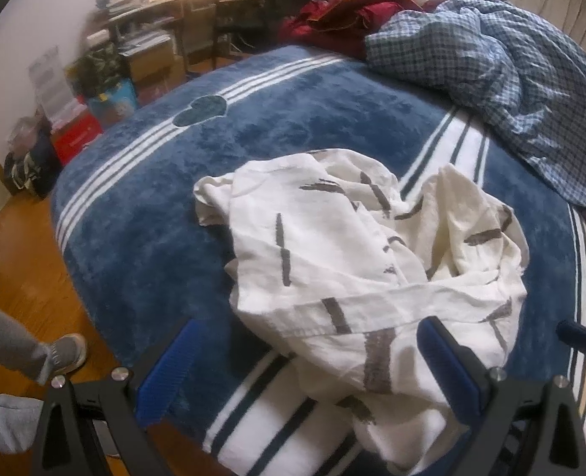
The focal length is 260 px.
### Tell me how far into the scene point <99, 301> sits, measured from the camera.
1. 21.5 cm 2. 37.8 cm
1

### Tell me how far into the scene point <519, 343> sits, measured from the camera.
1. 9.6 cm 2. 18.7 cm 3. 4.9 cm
2

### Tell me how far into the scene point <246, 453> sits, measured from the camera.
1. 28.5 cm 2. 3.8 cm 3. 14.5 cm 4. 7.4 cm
3

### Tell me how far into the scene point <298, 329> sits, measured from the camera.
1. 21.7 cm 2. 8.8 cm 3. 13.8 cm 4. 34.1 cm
3

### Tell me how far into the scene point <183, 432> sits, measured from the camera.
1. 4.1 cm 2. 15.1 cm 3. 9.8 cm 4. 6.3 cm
2

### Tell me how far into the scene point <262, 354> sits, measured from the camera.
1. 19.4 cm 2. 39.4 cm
1

